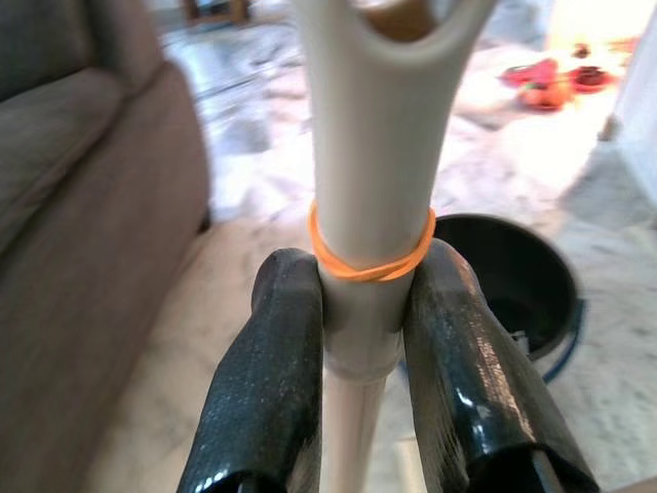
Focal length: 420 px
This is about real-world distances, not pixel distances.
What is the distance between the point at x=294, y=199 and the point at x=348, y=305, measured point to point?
46.2 inches
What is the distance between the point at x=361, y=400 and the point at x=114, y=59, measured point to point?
36.4 inches
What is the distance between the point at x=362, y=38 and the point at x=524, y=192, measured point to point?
46.8 inches
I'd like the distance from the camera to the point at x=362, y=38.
3.1 inches
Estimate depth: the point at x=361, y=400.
4.6 inches
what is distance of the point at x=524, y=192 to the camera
45.0 inches
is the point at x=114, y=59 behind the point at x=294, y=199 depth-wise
no
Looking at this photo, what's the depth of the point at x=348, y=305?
3.3 inches
